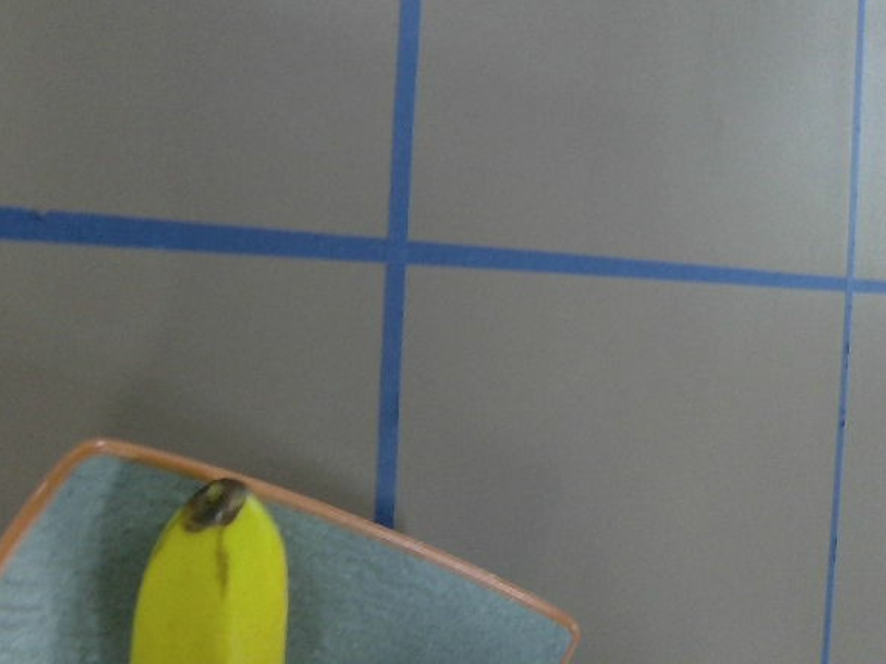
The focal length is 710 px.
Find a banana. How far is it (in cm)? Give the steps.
Location: (210, 606)
Edges: (146, 571), (285, 571)
Size in the image = 285 - 146 = 139 px
True size ~ 3.4 cm
Depth = focal length * true size / size in the image = 710 * 3.4 / 139 = 17.4 cm
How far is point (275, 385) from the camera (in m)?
0.273
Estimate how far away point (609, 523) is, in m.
0.388
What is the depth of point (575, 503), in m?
0.372
